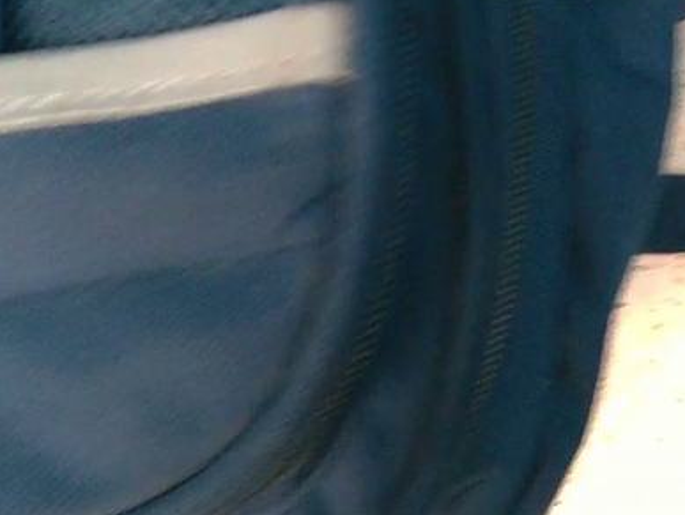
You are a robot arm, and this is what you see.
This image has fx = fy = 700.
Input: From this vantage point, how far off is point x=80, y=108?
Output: Roughly 9.0 centimetres.
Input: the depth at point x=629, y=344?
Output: Roughly 19.9 centimetres.
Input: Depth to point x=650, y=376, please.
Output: Roughly 19.7 centimetres.
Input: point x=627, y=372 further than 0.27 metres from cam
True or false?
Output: False.
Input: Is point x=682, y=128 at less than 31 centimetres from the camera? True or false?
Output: True.
